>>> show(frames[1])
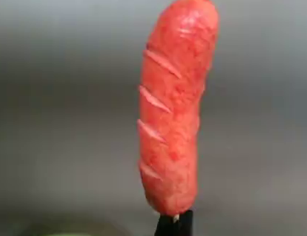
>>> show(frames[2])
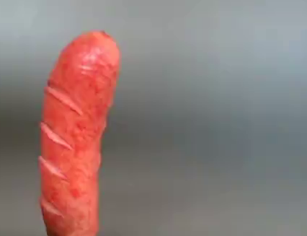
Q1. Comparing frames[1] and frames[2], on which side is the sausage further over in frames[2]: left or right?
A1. Left

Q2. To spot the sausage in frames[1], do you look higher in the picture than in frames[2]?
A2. Yes

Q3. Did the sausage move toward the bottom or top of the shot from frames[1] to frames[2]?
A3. Bottom

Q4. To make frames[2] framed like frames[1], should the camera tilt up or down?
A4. Down

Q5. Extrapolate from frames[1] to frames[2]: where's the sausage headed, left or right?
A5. Left

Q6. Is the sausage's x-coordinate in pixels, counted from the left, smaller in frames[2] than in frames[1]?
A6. Yes

